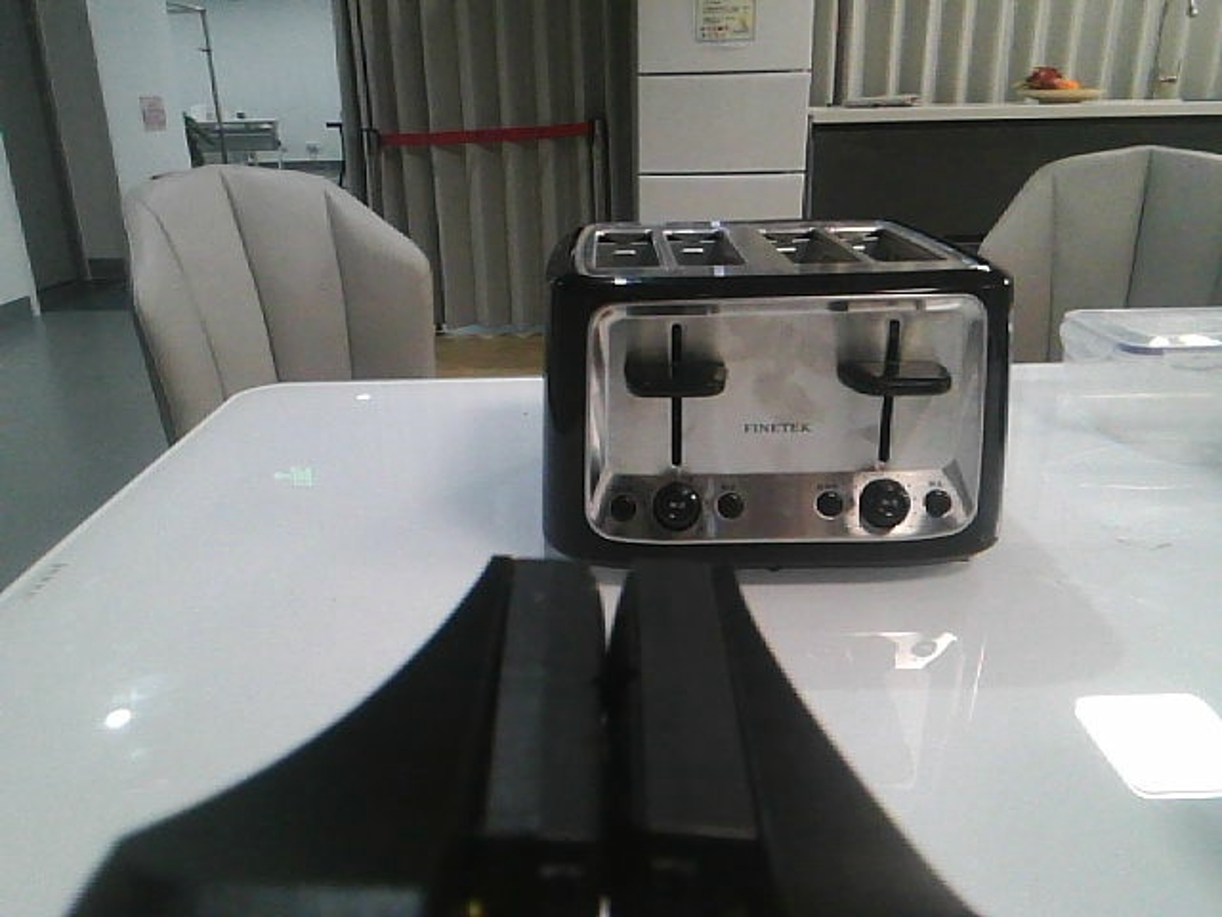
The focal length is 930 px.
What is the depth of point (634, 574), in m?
0.12
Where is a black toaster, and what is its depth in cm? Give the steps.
Pixel: (778, 392)
Edge pixels: (546, 390), (1004, 395)
Size in pixels = sqrt((1004 - 546)^2 + (395 - 390)^2) = 458 px
True size: about 24.7 cm
Distance = focal length * true size / size in pixels = 930 * 24.7 / 458 = 50.2 cm
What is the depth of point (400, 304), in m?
1.63
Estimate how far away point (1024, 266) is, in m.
1.63
